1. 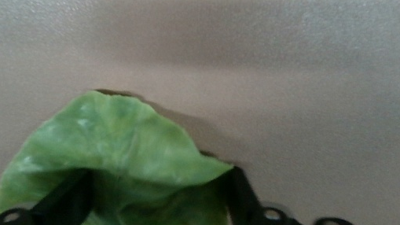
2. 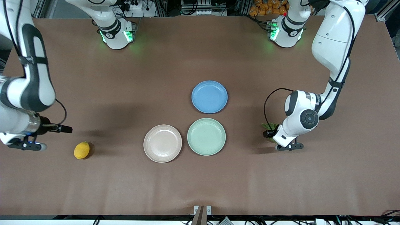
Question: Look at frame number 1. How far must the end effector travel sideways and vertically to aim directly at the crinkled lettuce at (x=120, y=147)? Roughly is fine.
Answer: The move is 1 cm left and 3 cm up.

